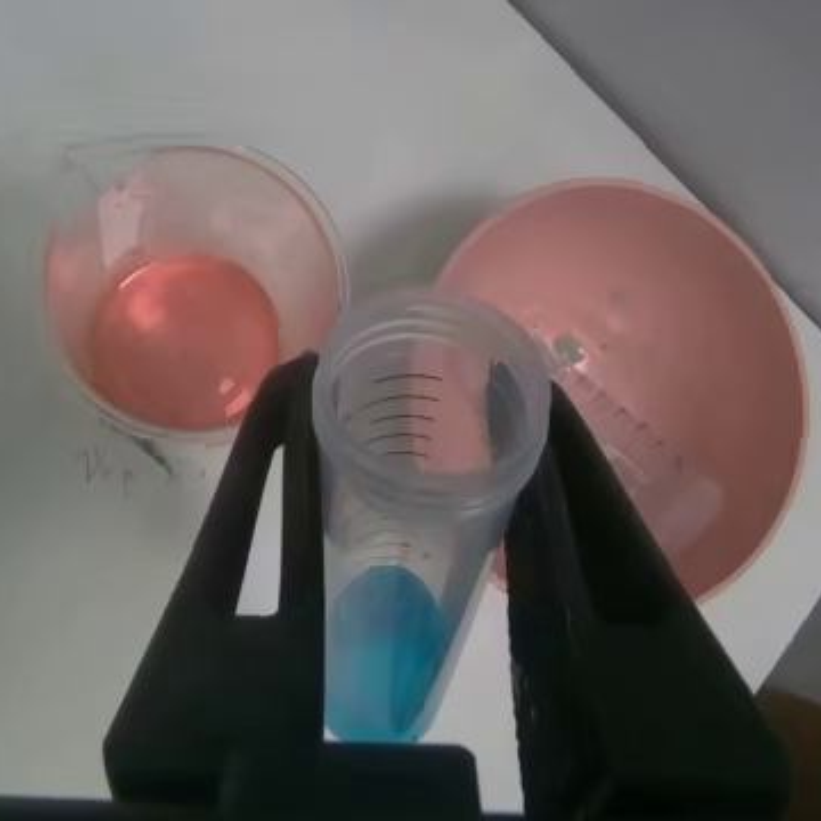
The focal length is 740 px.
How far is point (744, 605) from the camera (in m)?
0.340
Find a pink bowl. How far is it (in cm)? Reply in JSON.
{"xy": [637, 288], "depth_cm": 29.5}
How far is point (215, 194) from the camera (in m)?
0.294
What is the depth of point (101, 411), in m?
0.275
